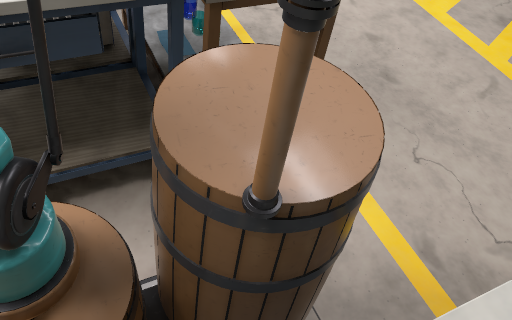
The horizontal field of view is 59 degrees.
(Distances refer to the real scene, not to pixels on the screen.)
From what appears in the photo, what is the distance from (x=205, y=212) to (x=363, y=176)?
225 millimetres

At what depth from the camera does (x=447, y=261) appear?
1.774 m

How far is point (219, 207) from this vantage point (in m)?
0.596

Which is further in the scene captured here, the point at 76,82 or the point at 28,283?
the point at 76,82

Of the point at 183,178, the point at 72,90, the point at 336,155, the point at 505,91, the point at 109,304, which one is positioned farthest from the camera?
the point at 505,91

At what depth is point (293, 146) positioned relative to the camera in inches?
25.56

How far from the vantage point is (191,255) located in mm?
719

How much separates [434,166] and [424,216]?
321 mm

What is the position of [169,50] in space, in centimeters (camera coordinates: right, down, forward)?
(-27.8, -35.1, 144.4)

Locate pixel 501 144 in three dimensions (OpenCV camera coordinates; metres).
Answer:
(1.248, -0.079, 2.288)

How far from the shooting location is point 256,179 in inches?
21.01

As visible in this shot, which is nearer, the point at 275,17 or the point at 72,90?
the point at 72,90

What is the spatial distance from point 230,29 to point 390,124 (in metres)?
0.949

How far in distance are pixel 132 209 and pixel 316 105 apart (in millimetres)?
1213

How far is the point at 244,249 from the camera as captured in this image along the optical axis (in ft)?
2.142

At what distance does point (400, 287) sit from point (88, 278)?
1250 millimetres

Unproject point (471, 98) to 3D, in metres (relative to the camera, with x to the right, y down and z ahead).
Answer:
(1.206, -0.344, 2.518)

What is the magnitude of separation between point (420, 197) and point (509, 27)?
6.213 feet

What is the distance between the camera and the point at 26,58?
122.8cm

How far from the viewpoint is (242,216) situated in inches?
23.41

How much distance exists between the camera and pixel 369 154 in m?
0.658

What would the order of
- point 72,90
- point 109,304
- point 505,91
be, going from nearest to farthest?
1. point 109,304
2. point 72,90
3. point 505,91
